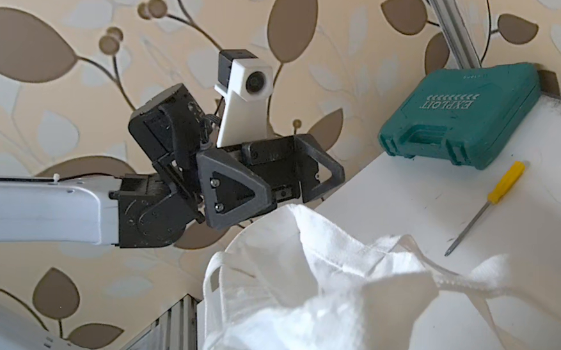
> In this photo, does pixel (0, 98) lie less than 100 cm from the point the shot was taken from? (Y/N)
Y
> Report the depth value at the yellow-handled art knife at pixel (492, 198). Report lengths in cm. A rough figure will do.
53 cm
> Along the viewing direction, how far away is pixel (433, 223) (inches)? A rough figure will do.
23 in
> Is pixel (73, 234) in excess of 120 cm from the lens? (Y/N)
N
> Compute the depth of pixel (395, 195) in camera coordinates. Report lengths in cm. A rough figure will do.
69 cm
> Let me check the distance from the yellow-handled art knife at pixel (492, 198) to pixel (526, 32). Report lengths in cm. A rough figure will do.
23 cm
